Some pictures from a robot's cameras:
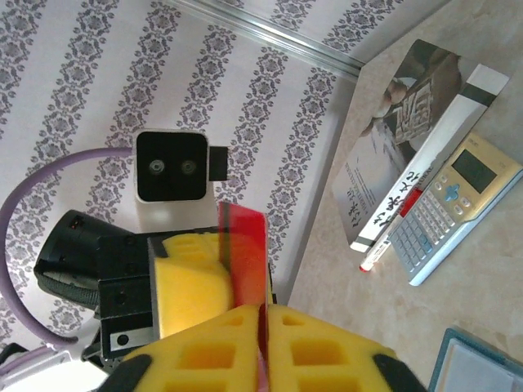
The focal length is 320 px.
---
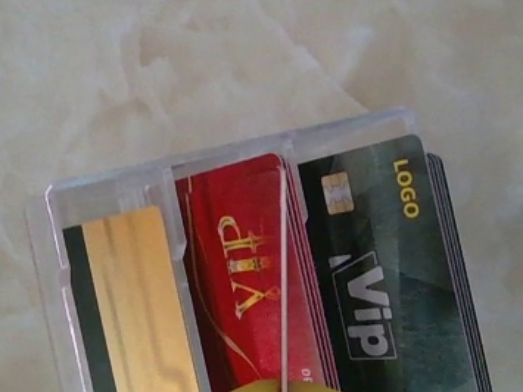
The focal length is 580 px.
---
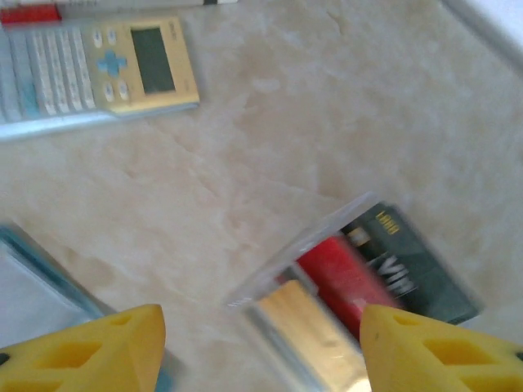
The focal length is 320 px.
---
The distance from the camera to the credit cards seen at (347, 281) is 19.7 centimeters.
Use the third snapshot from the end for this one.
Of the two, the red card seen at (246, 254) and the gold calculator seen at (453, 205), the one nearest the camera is the red card.
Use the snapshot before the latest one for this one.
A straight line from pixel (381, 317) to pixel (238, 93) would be 9.9 centimeters long.
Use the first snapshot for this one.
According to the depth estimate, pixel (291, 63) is 79.5 centimeters from the camera.
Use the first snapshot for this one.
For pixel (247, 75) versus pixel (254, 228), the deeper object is pixel (247, 75).
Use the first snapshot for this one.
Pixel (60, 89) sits 69.6 centimeters from the camera.
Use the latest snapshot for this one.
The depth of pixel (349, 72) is 29.9 centimeters.
